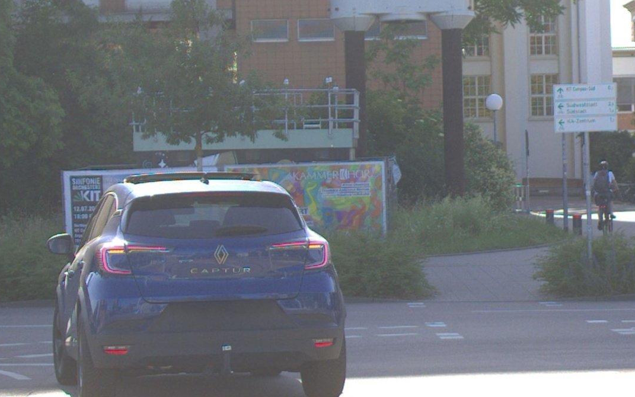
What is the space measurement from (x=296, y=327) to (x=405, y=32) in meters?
46.4

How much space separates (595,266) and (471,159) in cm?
1836

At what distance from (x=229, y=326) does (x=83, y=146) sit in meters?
38.9

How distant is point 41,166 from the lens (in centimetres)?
5101

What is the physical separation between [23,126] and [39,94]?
87 cm

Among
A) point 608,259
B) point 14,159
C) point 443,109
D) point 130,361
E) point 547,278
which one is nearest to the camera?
point 130,361

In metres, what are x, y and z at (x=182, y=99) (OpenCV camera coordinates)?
(-2.24, -1.63, 33.89)

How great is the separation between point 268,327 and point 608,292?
1918cm

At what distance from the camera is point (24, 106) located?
45.5m

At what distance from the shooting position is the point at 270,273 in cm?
1307

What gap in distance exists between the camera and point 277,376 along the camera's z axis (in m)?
13.9

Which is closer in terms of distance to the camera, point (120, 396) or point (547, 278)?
point (120, 396)

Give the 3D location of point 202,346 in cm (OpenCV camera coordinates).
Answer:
(-73, 94, 1292)

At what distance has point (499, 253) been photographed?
40.7 meters

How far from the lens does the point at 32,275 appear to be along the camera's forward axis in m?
33.8

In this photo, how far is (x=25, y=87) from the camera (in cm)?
4617

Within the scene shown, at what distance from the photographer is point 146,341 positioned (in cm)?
1293

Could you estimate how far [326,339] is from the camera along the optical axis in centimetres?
1308

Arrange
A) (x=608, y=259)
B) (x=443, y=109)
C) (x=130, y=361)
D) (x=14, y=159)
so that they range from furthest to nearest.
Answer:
(x=443, y=109) → (x=14, y=159) → (x=608, y=259) → (x=130, y=361)

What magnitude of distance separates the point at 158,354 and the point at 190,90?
814 inches

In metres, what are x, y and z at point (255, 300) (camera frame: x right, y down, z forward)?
(-0.40, 0.65, 13.01)

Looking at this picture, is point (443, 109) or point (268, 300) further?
point (443, 109)

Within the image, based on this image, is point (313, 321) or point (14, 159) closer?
point (313, 321)
